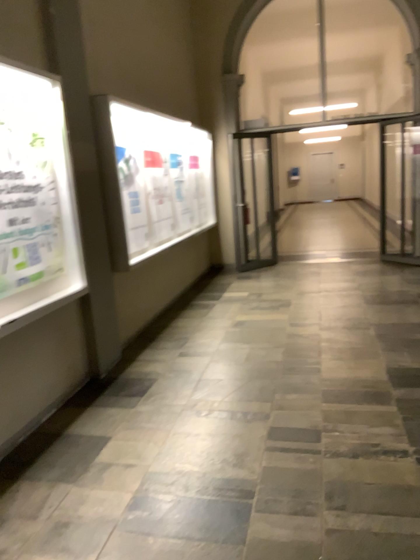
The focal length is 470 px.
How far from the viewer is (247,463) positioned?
2.46 metres

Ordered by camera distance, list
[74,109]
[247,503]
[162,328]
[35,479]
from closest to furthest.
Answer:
[247,503] → [35,479] → [74,109] → [162,328]

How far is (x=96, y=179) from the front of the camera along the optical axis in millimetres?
3898

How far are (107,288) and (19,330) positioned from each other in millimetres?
1176

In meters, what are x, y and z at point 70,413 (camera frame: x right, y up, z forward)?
(-0.94, -0.95, 3.18)

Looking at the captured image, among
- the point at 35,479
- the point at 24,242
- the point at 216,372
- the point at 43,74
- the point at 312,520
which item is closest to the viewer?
the point at 312,520

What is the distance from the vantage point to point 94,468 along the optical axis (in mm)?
2510

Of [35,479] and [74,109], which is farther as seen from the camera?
[74,109]

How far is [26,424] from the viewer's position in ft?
9.46

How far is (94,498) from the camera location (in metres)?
2.26

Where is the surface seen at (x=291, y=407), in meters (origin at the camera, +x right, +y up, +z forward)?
(0.53, -0.86, 3.03)

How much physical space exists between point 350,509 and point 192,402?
4.45 feet

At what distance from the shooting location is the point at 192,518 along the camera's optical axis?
2086 mm

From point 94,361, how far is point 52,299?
91 cm

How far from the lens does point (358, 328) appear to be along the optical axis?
4.42 m

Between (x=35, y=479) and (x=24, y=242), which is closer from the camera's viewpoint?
(x=35, y=479)

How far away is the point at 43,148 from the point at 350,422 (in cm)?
259

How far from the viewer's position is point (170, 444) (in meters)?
2.69

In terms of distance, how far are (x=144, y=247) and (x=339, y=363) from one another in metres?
2.35

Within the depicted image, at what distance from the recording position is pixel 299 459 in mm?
2457

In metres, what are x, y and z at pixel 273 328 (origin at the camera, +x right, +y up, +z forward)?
(0.64, -0.54, 4.64)

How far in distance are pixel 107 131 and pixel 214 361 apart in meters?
2.13

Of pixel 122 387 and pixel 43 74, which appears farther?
pixel 122 387
